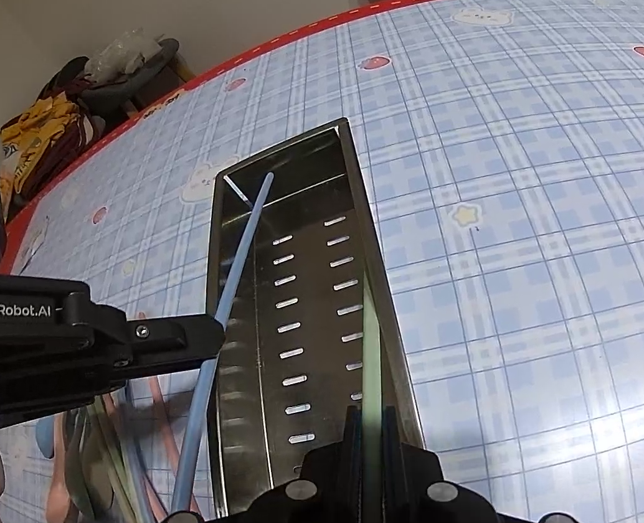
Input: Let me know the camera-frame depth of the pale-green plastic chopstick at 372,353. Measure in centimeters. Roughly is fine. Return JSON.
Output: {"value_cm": 14}
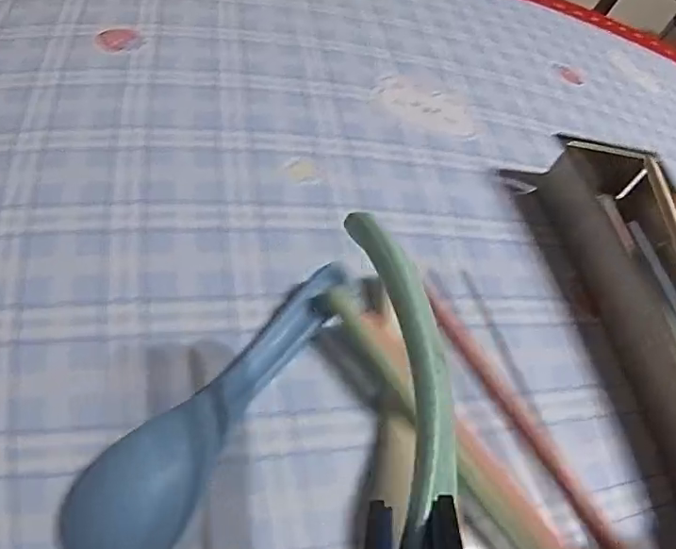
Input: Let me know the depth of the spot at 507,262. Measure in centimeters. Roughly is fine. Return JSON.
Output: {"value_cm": 29}
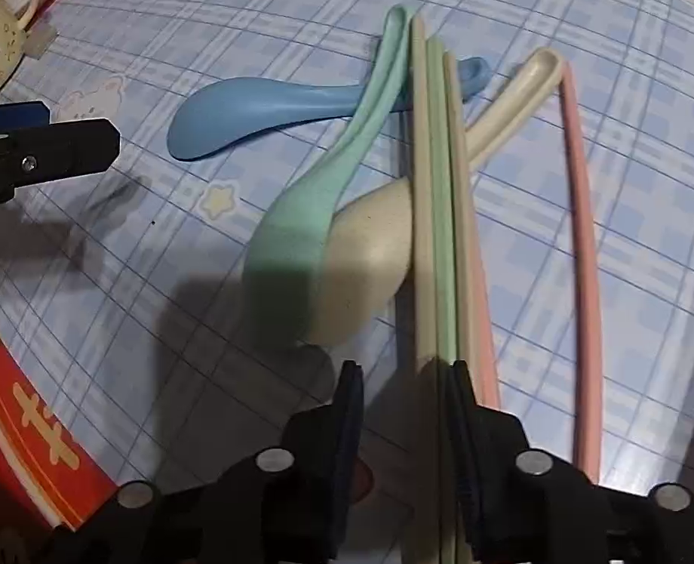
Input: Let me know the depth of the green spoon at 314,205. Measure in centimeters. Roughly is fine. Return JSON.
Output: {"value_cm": 15}
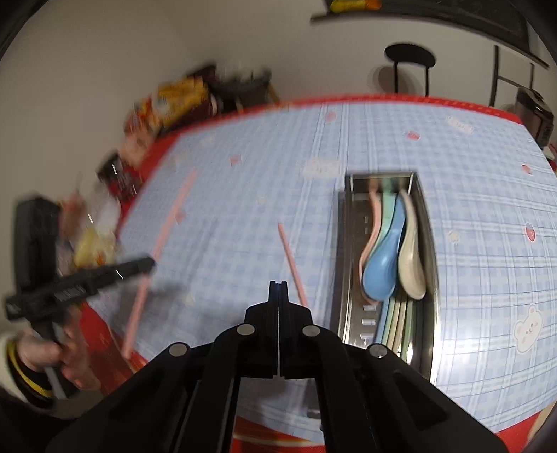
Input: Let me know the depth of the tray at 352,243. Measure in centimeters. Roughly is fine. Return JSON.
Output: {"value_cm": 22}
